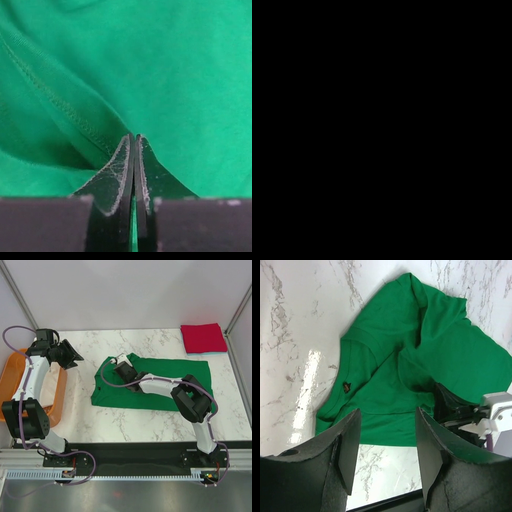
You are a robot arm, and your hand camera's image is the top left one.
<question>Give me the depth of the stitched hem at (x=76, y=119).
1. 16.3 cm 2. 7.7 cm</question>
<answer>1</answer>
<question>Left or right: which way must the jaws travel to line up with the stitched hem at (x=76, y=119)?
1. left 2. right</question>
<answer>1</answer>
